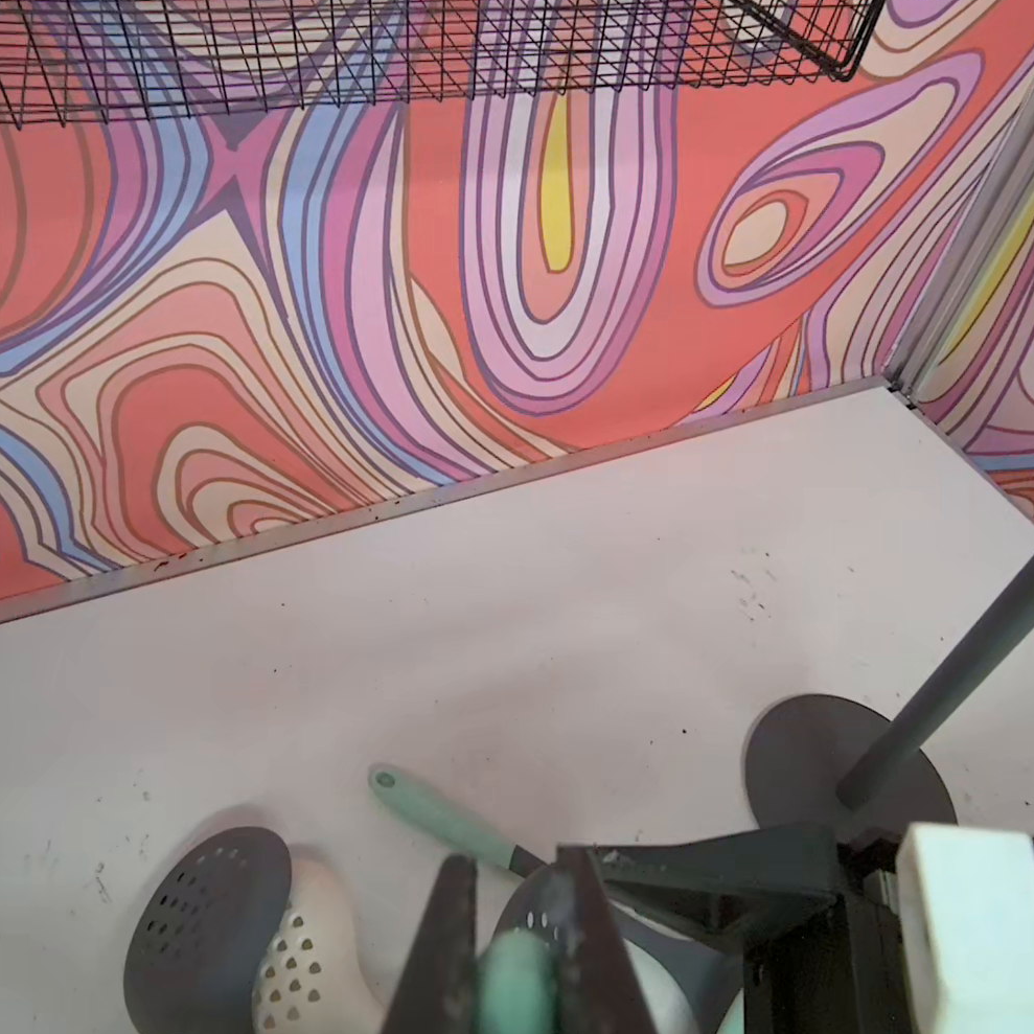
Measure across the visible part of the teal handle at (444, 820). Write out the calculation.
Actual size: about 10.7 cm
Endpoints: (368, 772), (510, 863)
Apparent size = sqrt((510 - 368)^2 + (863 - 772)^2) = 169 px
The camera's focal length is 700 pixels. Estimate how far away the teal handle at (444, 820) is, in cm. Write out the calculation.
Depth = focal length * actual size / apparent size = 700 * 10.7 / 169 = 44.3 cm
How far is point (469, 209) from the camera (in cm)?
50.8
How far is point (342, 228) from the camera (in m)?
0.483
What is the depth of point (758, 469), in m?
0.689
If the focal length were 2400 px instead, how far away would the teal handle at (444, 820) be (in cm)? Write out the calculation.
Depth = focal length * actual size / apparent size = 2400 * 10.7 / 169 = 152.0 cm
